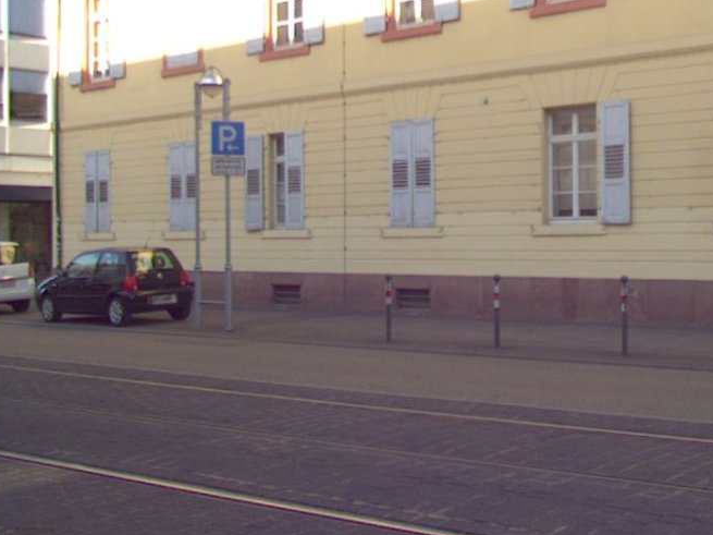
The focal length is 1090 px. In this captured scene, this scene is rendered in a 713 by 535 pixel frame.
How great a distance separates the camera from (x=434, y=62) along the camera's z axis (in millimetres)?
20476

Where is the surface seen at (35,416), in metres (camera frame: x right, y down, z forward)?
(-2.65, 1.19, 9.25)

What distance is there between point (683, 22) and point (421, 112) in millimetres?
5533

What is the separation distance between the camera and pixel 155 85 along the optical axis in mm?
26379

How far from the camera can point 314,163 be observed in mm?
22771

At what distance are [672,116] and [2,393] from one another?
11.2 m

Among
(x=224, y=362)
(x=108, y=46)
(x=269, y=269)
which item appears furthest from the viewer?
(x=108, y=46)

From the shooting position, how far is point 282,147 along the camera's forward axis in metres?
24.1

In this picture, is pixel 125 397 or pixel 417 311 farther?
pixel 417 311

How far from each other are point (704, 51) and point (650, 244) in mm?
3103

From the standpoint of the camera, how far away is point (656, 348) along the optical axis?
14.7 meters

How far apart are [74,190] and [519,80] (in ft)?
46.5

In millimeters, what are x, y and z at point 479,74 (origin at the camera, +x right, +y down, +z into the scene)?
(2273, -3431, 19685)

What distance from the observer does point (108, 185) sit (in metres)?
27.7

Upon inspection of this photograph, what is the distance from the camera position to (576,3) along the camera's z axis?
1824 centimetres

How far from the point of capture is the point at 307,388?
1098 cm

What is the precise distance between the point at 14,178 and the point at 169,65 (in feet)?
60.5

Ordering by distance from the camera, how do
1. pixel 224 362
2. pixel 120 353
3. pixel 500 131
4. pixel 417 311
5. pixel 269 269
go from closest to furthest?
pixel 224 362
pixel 120 353
pixel 500 131
pixel 417 311
pixel 269 269

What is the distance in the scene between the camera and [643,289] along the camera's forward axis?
1755 cm

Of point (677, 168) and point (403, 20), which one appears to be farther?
point (403, 20)

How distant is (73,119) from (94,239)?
3.20m

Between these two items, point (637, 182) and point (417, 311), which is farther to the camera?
point (417, 311)

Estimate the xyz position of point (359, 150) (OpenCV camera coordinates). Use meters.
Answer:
(0.08, -2.30, 21.88)
